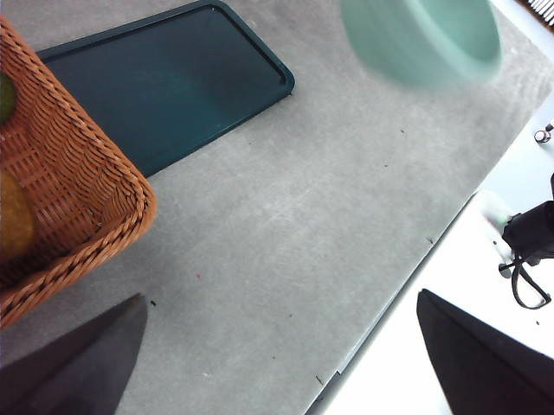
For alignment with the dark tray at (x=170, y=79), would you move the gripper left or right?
Left.

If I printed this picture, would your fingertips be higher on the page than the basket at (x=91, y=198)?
No.

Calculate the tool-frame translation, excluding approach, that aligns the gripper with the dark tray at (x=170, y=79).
124 millimetres to the left; 52 millimetres up.

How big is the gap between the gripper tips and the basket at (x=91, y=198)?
260 millimetres.

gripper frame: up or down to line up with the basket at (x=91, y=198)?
Down.

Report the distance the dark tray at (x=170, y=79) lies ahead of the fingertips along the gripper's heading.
346 millimetres.

